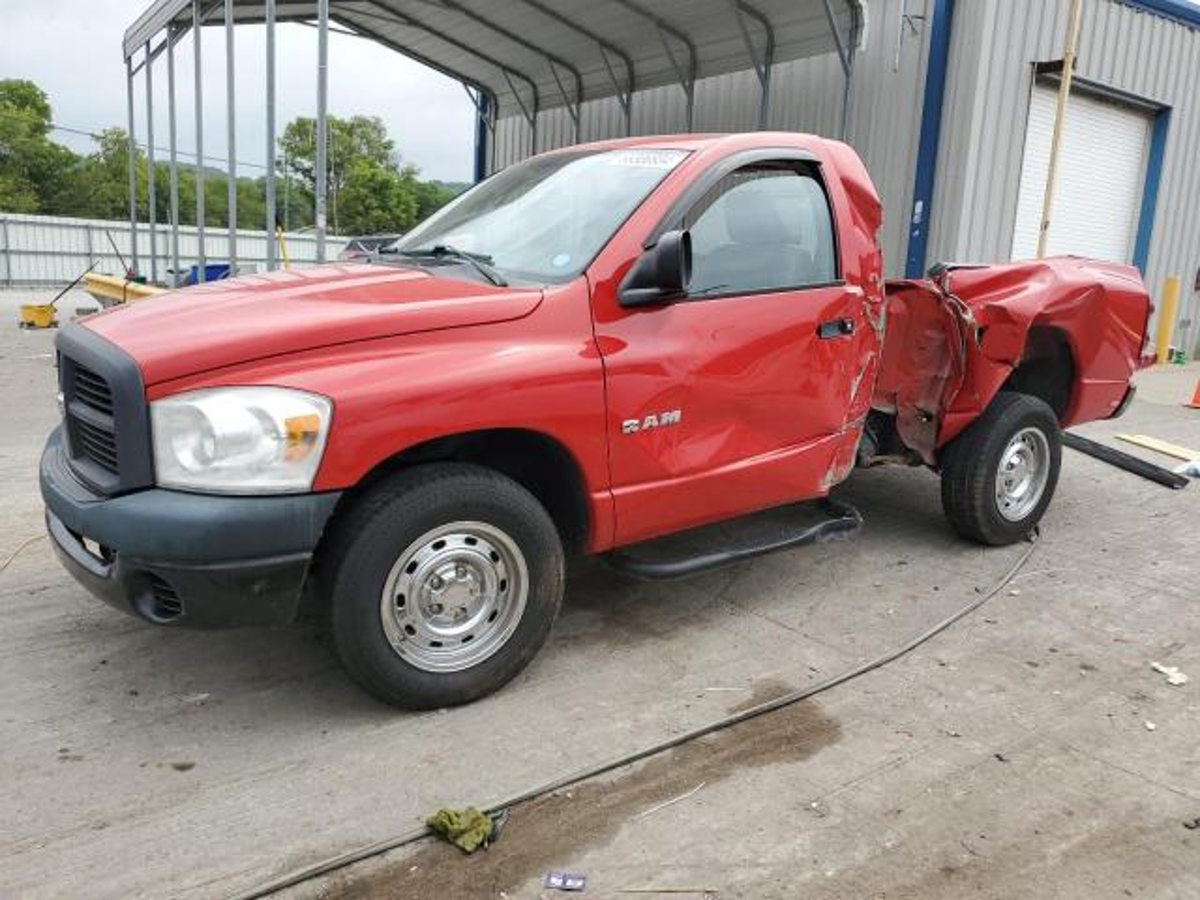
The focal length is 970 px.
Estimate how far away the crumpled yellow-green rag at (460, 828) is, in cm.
271.4
